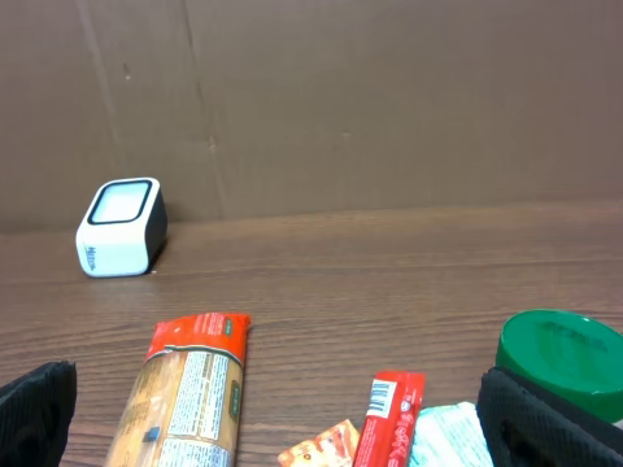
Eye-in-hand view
camera to the green-lidded jar located at 570,359 distance pls
Use centimeters. Answer in JSON.
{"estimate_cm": 23.3}
Tell me which of the spot at pixel 562,119 and the long orange-ended pasta packet located at 186,402 sits nearer to the lens. Answer in JSON.
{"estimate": "long orange-ended pasta packet located at 186,402"}
distance camera the brown wall located at 388,105
Use centimeters. Answer in JSON.
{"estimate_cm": 57.2}
Please determine whether the spot at pixel 268,418 is closer to the camera than the white barcode scanner located at 122,227. Answer in JSON.
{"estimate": true}
Report the depth value at the red stick pack located at 388,414. Use centimeters. Answer in JSON.
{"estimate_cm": 26.3}
What's the distance from my viewpoint to the spot at pixel 501,384 in centimeters? Answer in JSON.
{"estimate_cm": 8.9}
Is it the spot at pixel 291,29 or the spot at pixel 120,353 that's closer to the camera? Answer in JSON.
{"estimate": "spot at pixel 120,353"}
